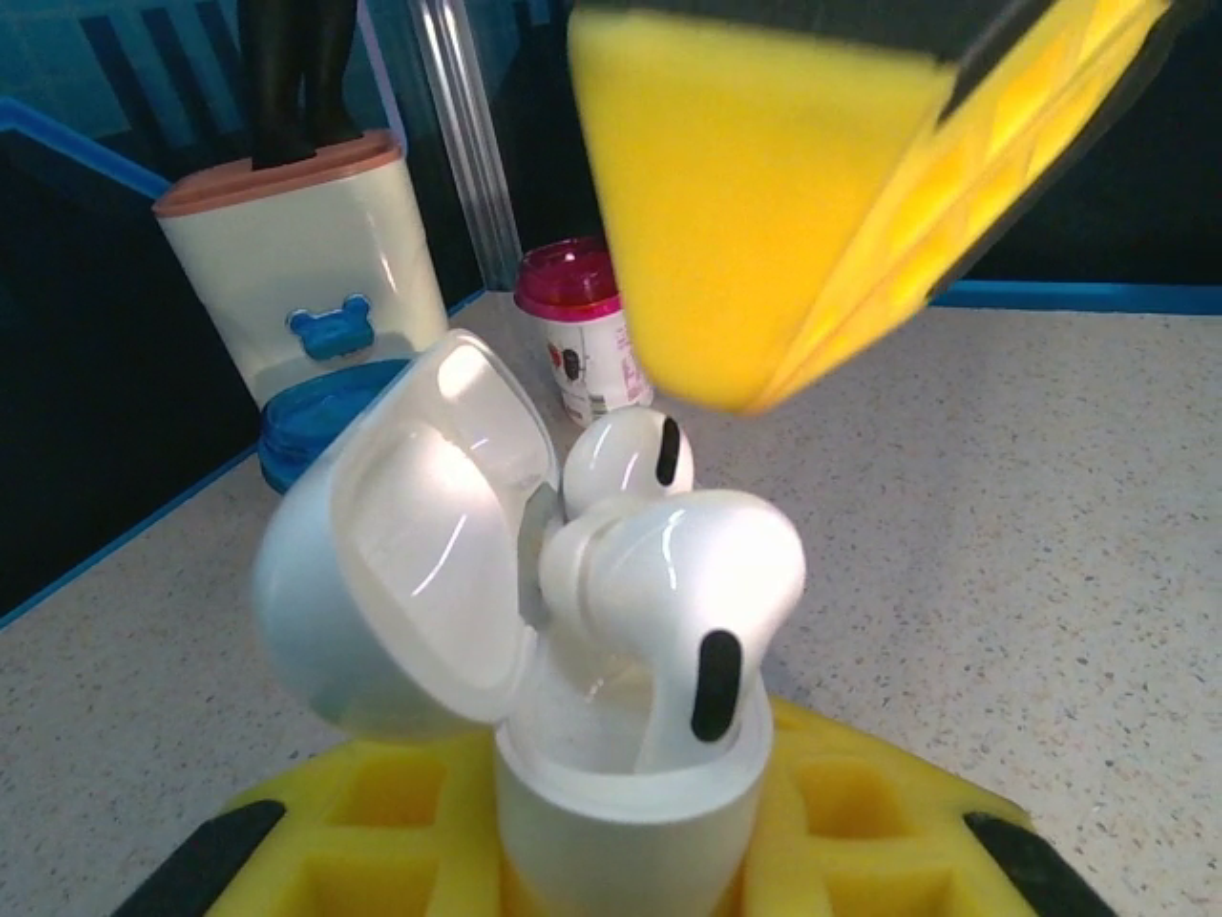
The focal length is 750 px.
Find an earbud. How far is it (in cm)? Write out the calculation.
Pixel: (680, 583)
Endpoints: (618, 652), (800, 547)
Apparent span = sqrt((800 - 618)^2 + (652 - 547)^2) = 210 px
Real span: about 1.7 cm
Depth = focal length * real span / apparent span = 750 * 1.7 / 210 = 6.1 cm
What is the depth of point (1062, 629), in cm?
31.0
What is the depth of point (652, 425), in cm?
7.8
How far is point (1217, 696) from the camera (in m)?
0.273
